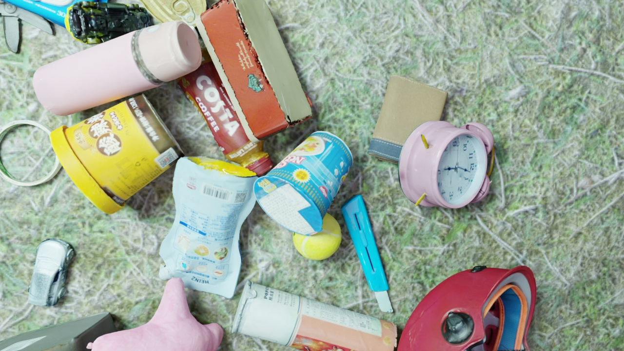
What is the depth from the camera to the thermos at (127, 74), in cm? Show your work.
Opposite edges: (36, 94), (198, 41)
Physical size parallel to the image plane ≈ 20.4 cm
Apparent size = √((198 - 36)² + (94 - 41)²) = 170 px
Focal length ≈ 450 px
Depth = focal length × physical size / apparent size = 450 × 20.4 / 170 = 54.0 cm
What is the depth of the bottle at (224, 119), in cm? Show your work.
Opposite edges: (195, 70), (260, 175)
Physical size parallel to the image plane ≈ 16.1 cm
Apparent size = √((260 - 195)² + (175 - 70)²) = 123 px
Depth = focal length × physical size / apparent size = 450 × 16.1 / 123 = 58.9 cm
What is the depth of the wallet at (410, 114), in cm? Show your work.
Opposite edges: (419, 82), (394, 163)
Physical size parallel to the image plane ≈ 11.7 cm
Apparent size = √((419 - 394)² + (163 - 82)²) = 85 px
Depth = focal length × physical size / apparent size = 450 × 11.7 / 85 = 61.9 cm
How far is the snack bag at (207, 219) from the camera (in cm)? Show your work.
Opposite edges: (221, 160), (191, 289)
Physical size parallel to the image plane ≈ 17.3 cm
Apparent size = √((221 - 191)² + (289 - 160)²) = 132 px
Depth = focal length × physical size / apparent size = 450 × 17.3 / 132 = 59.0 cm
